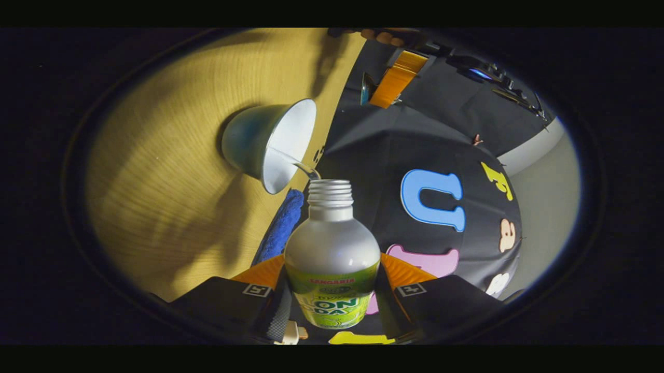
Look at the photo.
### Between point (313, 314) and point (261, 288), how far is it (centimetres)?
About 6.4 cm

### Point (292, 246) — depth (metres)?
About 0.094 m

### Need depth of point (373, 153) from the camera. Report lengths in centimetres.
About 61.8 cm

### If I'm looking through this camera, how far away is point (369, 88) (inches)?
About 7.6 in

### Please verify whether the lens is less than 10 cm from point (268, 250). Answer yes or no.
No

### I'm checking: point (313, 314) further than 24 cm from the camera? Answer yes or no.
No

